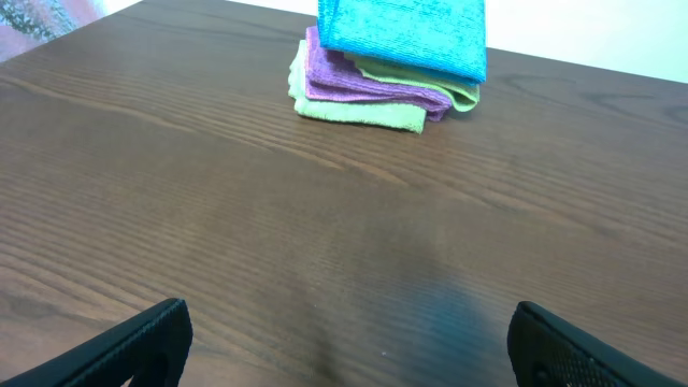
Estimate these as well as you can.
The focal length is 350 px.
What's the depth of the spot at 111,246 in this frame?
257 millimetres from the camera.
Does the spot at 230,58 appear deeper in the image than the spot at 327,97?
yes
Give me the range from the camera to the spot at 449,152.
That's 354 millimetres.
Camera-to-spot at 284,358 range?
I'd say 211 millimetres.
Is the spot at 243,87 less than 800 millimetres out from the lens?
yes
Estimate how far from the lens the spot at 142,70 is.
The depth is 431 millimetres.
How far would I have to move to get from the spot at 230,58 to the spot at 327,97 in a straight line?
About 192 millimetres apart.
